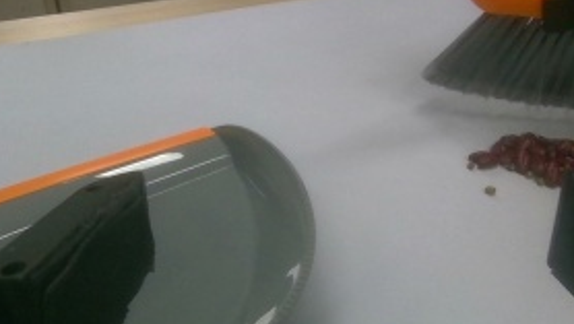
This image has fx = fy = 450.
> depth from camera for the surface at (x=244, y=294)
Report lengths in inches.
7.3 in.
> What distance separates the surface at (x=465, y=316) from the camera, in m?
0.185 m.
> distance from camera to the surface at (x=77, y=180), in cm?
22.3 cm.
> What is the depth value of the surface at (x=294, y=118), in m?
0.293 m.
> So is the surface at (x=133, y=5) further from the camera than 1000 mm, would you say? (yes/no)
No.
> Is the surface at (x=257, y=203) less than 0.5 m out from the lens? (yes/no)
Yes.
